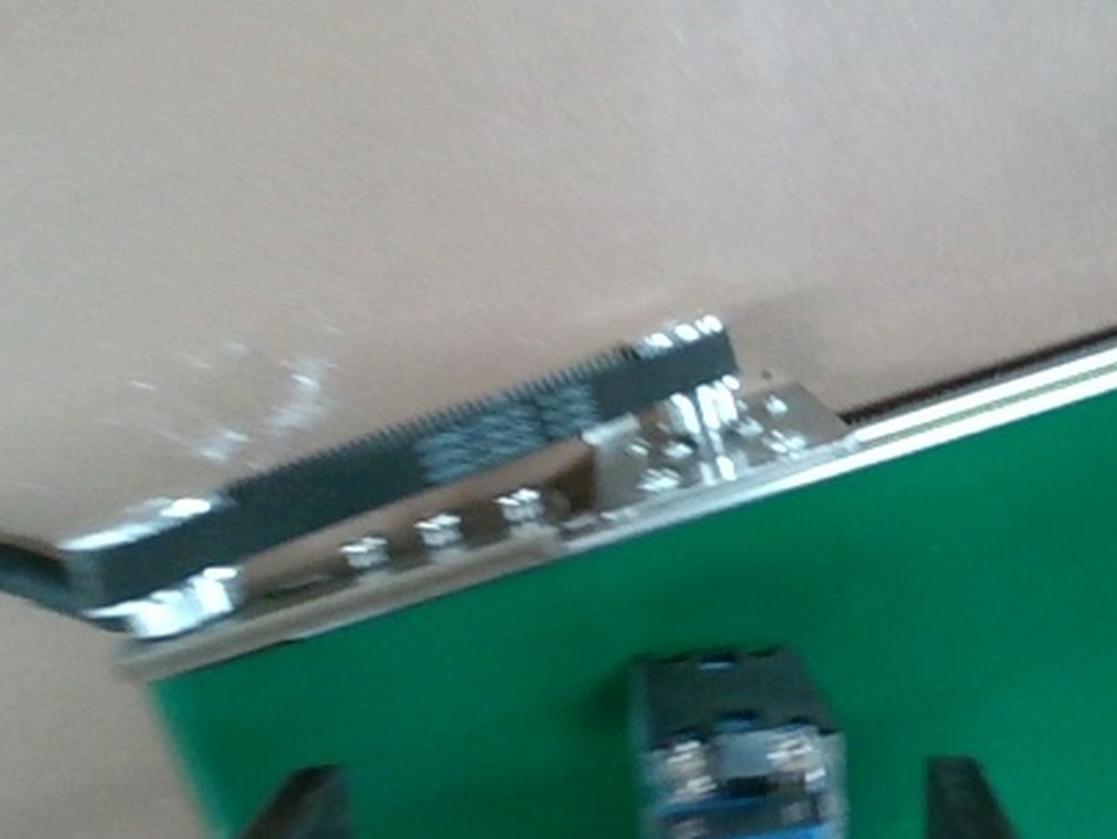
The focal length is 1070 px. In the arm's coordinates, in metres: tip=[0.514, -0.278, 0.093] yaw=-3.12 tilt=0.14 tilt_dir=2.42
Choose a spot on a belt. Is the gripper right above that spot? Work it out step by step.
Belt: at (431, 456)
Where the gripper would land: (640, 775)
Gap right in the picture ≈ -0.035 m
Gap up in the picture ≈ 0.045 m
Picture right, in the arm's axes = (cos(yaw), sin(yaw)) = (cos(-3.12), sin(-3.12)) = (-1.000, -0.022)
Picture up, in the arm's axes = (-sin(yaw), cos(yaw)) = (0.022, -1.000)
Move = gap right · picture right + gap up · picture up = -0.035 · (-1.000, -0.022) + 0.045 · (0.022, -1.000) = (0.036, -0.044) m
Target = tip + move = (0.514, -0.278) + (0.036, -0.044) = (0.550, -0.322) m
Length of the move = √(0.036² + (-0.044)²) = 0.057 m
Lined up (within 0.02 m)? 0.057 ≥ 0.02, so no
